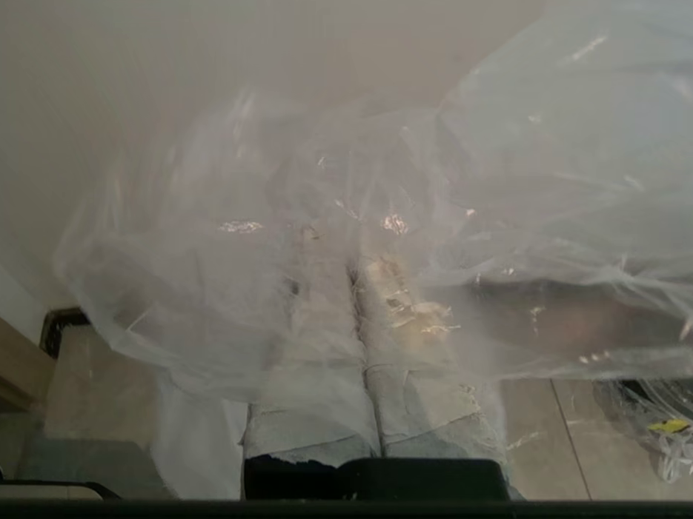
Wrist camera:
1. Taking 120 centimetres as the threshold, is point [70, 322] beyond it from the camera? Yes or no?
No
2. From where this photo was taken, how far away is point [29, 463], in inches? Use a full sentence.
The depth of point [29, 463] is 25.8 inches.
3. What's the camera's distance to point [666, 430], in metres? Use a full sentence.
Point [666, 430] has a depth from the camera of 0.711 metres.
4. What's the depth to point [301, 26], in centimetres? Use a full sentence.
Looking through the camera, point [301, 26] is about 40.9 centimetres away.
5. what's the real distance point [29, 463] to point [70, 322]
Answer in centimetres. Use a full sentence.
The distance from point [29, 463] to point [70, 322] is 22.8 centimetres.
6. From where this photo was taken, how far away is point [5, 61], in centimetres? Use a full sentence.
The camera sees point [5, 61] at a depth of 39.7 centimetres.
